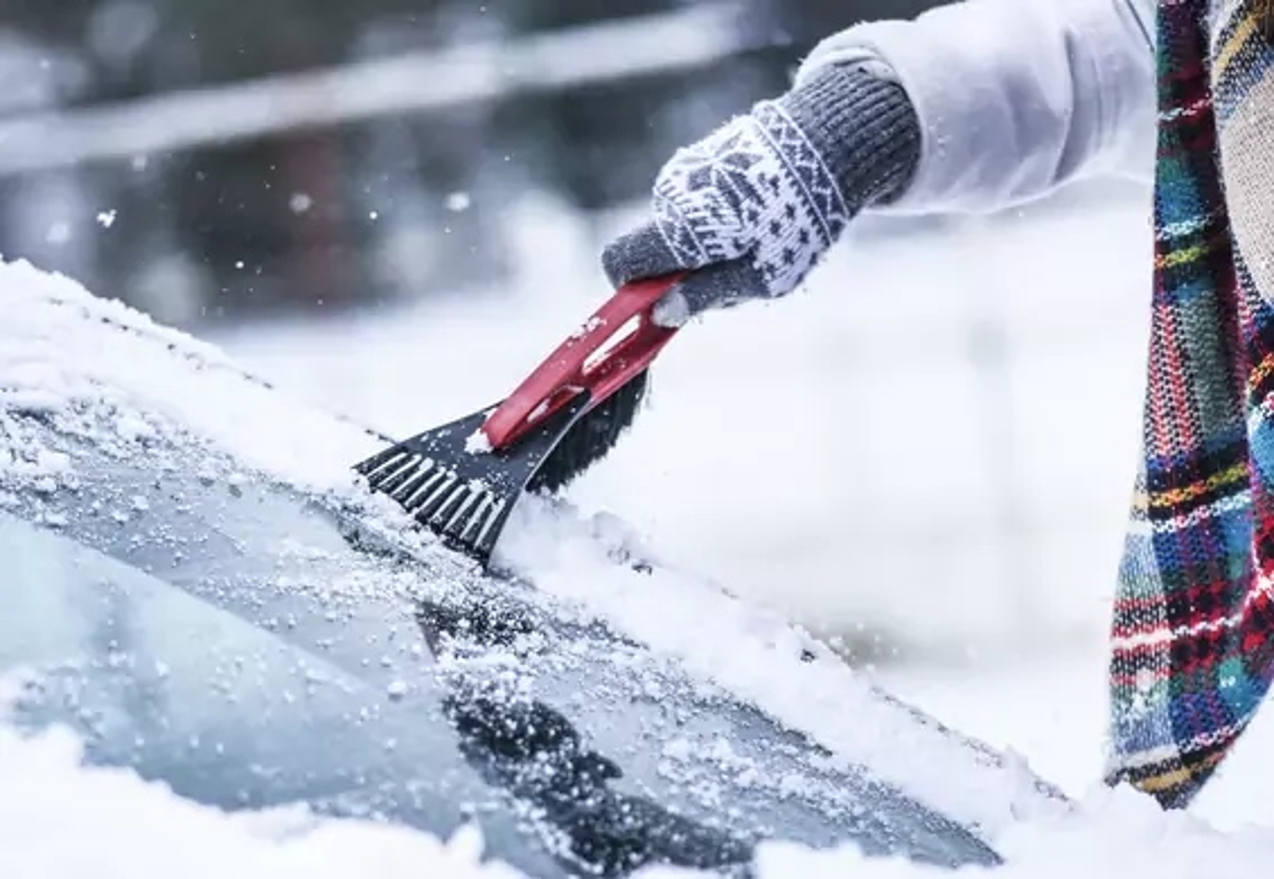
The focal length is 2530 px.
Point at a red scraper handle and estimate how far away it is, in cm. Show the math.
Position in the image: (589, 361)
Opposite edges: (490, 442), (684, 276)
Span in the image = √((684 − 490)² + (442 − 276)²) = 255 px
Actual span ≈ 13.0 cm
Depth = focal length × actual span ÷ span in the image = 2530 × 13.0 ÷ 255 = 129.0 cm
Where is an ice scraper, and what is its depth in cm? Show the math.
Position in the image: (531, 427)
Opposite edges: (416, 519), (682, 278)
Span in the image = √((682 − 416)² + (519 − 278)²) = 359 px
Actual span ≈ 17.8 cm
Depth = focal length × actual span ÷ span in the image = 2530 × 17.8 ÷ 359 = 125.4 cm
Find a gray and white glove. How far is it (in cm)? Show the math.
Position in the image: (772, 192)
Opposite edges: (616, 285), (907, 98)
Span in the image = √((907 − 616)² + (285 − 98)²) = 346 px
Actual span ≈ 18.2 cm
Depth = focal length × actual span ÷ span in the image = 2530 × 18.2 ÷ 346 = 133.1 cm
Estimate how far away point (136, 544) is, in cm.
98.8
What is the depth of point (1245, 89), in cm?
110.7
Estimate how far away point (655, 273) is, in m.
1.311
